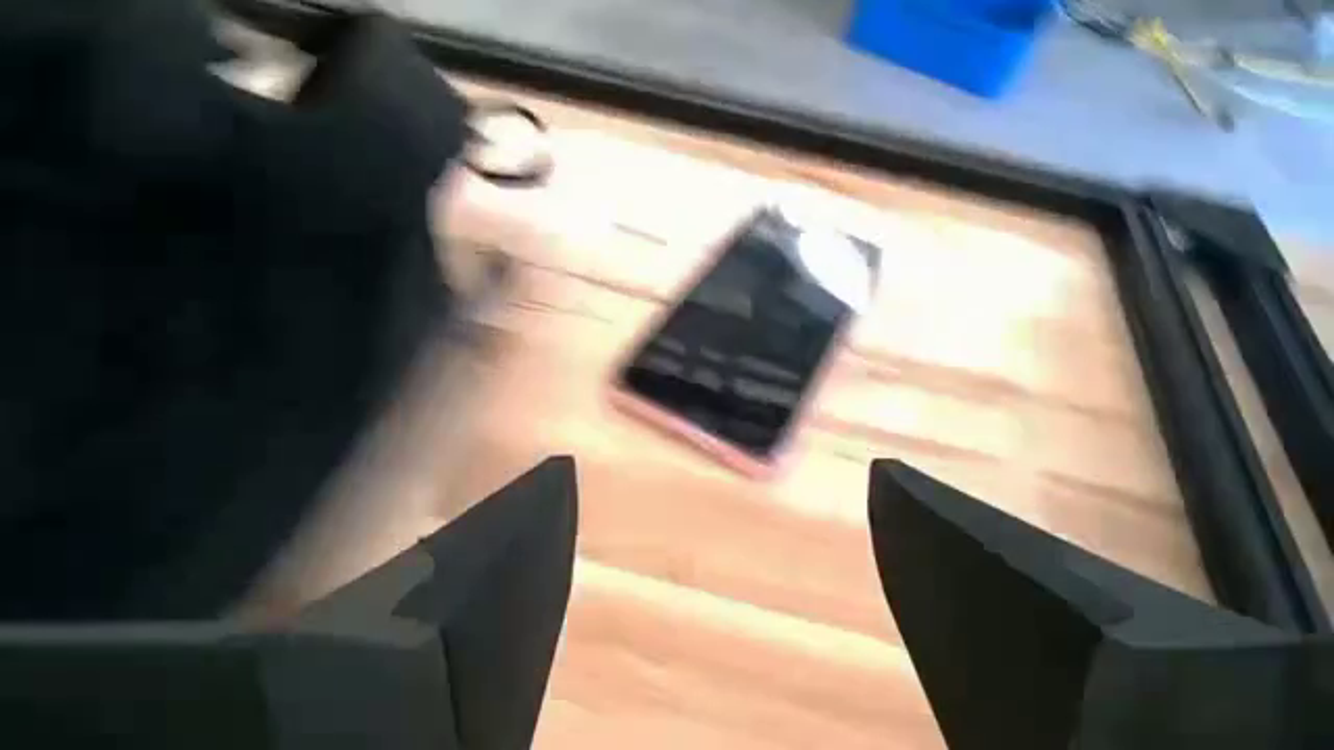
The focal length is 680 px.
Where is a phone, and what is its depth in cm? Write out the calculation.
Position in the image: (720, 373)
Endpoints: (686, 292), (824, 370)
Size in the image = sqrt((824 - 686)**2 + (370 - 292)**2) = 159 px
Actual size ~ 7.1 cm
Depth = focal length * actual size / size in the image = 680 * 7.1 / 159 = 30.4 cm
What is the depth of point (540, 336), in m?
0.290
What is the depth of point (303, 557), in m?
0.219
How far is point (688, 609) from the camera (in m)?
0.225
